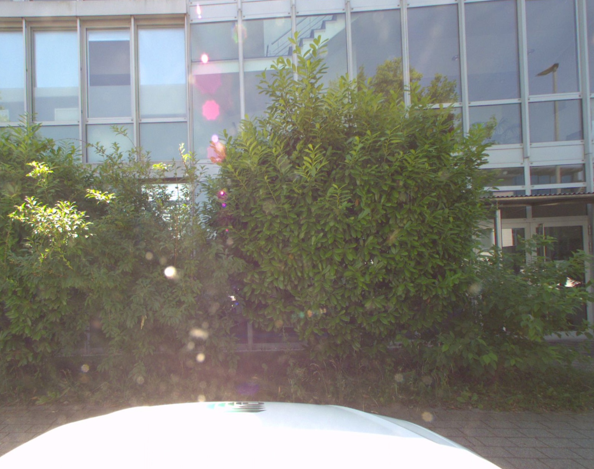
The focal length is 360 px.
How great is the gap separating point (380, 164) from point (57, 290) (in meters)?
3.75

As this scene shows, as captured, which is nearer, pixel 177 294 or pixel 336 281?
pixel 177 294

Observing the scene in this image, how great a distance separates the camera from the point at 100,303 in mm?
3777

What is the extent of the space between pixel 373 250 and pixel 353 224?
369mm

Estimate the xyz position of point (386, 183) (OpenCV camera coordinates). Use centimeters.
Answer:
(86, -50, 392)

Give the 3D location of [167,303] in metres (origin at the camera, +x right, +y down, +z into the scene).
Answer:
(-1.27, 0.66, 3.37)

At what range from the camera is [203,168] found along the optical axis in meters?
3.77

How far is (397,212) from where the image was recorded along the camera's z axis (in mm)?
4026

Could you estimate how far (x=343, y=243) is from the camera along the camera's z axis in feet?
13.2

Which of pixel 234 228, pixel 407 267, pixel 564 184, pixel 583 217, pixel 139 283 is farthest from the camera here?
pixel 564 184

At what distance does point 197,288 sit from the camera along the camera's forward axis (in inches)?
165

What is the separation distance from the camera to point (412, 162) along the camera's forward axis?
4221 millimetres

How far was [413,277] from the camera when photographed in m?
4.20

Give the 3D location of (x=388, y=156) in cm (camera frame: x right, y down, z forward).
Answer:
(97, -84, 434)

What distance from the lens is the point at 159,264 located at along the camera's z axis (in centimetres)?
379

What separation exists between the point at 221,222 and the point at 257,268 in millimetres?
978

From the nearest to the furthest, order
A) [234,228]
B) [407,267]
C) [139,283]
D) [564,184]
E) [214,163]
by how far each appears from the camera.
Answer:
[139,283], [407,267], [214,163], [234,228], [564,184]

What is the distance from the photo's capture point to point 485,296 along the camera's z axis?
4.93 metres

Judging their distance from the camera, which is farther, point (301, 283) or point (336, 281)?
point (336, 281)

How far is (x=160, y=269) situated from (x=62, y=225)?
1.09m

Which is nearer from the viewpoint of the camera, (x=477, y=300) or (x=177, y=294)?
(x=177, y=294)

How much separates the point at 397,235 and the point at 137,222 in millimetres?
2766

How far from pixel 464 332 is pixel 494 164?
551 centimetres
